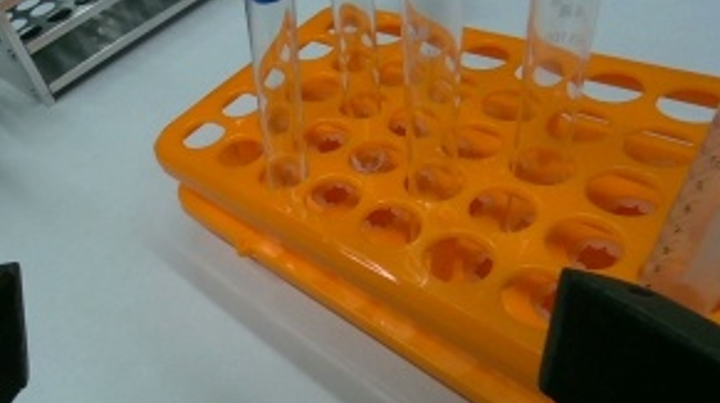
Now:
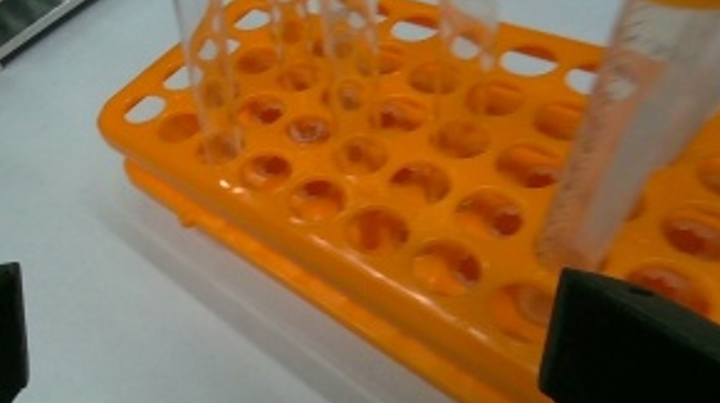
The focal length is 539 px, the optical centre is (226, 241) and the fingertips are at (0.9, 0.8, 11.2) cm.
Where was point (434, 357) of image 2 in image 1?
[515, 394]
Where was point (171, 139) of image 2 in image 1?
[232, 164]
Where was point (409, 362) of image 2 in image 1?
[487, 401]
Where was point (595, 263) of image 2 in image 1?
[712, 299]
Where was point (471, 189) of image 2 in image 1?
[560, 216]
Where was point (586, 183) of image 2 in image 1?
[699, 216]
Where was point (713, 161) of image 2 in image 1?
out of view
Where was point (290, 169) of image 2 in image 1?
[358, 196]
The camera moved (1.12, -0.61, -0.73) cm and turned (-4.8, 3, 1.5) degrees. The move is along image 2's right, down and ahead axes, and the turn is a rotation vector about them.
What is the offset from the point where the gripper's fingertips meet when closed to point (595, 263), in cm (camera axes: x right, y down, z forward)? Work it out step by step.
Same point in image 1: (712, 299)
Lens distortion: small
Without the rotation = (712, 299) rotated by (4.8, -3, -1.5) degrees = (662, 240)
Shift in x = 662 - 595 = 67 px
Pixels from centre = 662 - 226 = 436 px
Depth = (focal length * move right - pixels from centre * move ahead) / shift = (539 * 1.12 - 436 * (-0.73)) / 67 = (603.68 - (-318.28)) / 67 = 921.96 / 67 = 13.8 cm
Right of the camera ≈ 9.6 cm
Down from the camera ≈ 0.6 cm
Offset = (right, down, depth) - fingertips = (9.6, 0.6, 13.8) - (0.9, 0.8, 11.2) = (8.7, -0.2, 2.6) cm
Between the fingers? no
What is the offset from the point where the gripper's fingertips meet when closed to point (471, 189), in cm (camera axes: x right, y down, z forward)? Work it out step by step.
Same point in image 1: (560, 216)
Lens distortion: small
Without the rotation = (560, 216) rotated by (4.8, -3, -1.5) degrees = (523, 164)
Shift in x = 523 - 471 = 52 px
Pixels from centre = 523 - 226 = 297 px
Depth = (focal length * move right - pixels from centre * move ahead) / shift = (539 * 1.12 - 297 * (-0.73)) / 52 = (603.68 - (-216.81)) / 52 = 820.49 / 52 = 15.8 cm
Right of the camera = (x - centre x) * depth / focal length = (471 - 226) * 15.8 / 539 = 7.2 cm
Down from the camera = (y - centre y) * depth / focal length = (189 - 241) * 15.8 / 539 = -1.5 cm
Offset = (right, down, depth) - fingertips = (7.2, -1.5, 15.8) - (0.9, 0.8, 11.2) = (6.3, -2.3, 4.6) cm
Between the fingers? no
